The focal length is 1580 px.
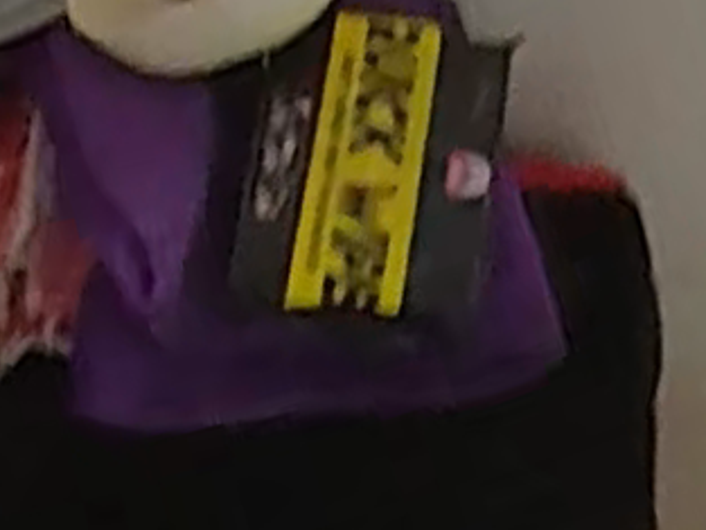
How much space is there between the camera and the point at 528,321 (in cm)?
47.7

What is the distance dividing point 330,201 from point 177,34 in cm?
6.8

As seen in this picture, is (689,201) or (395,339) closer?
(395,339)

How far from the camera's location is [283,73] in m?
0.490

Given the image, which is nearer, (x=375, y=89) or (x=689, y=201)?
(x=375, y=89)

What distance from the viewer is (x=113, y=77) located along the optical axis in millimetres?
499

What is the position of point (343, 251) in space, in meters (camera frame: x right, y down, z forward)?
(-0.003, -0.004, 0.469)

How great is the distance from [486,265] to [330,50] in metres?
0.084

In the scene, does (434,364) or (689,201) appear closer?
(434,364)

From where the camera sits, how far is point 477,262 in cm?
47.5

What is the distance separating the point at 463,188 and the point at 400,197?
0.064 feet

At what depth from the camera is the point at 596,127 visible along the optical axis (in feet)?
2.071

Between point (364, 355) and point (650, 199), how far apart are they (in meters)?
0.248

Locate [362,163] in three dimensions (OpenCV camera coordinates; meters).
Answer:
(0.003, -0.031, 0.484)

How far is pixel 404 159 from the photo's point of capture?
48.6 cm

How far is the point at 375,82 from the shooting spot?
498 millimetres

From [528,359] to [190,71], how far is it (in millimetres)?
137

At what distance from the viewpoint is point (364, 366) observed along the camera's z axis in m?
0.481

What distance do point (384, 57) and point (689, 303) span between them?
0.839 feet

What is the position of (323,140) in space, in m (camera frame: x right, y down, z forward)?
(-0.009, -0.038, 0.484)

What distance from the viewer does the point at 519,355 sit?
0.484m
